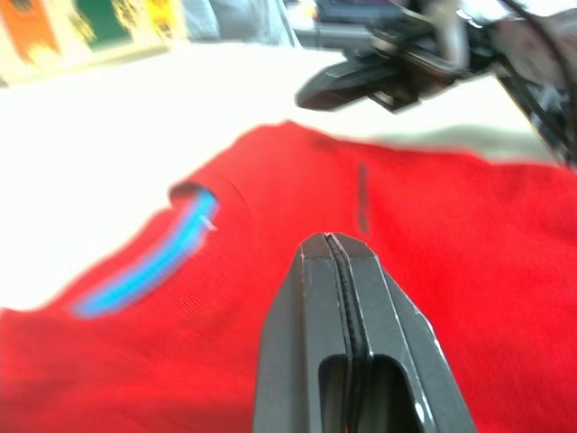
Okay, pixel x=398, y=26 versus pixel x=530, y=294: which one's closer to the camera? pixel x=530, y=294
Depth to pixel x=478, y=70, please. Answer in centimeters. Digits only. 26.0
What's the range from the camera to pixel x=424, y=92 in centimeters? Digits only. 26.2
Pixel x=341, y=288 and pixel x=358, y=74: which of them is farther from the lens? pixel x=358, y=74
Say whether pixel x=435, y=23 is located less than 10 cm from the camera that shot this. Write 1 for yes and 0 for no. 0
